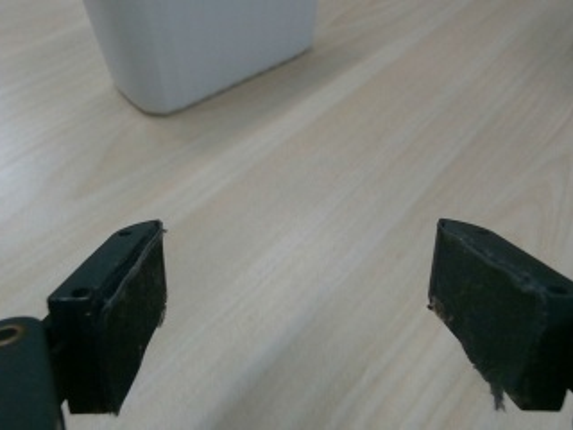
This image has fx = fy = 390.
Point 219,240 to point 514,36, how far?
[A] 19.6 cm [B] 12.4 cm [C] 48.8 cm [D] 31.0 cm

D

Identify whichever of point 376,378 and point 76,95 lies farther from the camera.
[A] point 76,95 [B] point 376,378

A

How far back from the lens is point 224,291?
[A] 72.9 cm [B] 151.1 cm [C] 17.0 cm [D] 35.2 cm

C

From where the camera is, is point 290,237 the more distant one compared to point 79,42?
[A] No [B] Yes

A

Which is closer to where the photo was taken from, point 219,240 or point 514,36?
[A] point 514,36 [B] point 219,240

B

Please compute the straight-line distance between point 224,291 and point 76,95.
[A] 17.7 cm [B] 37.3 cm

A

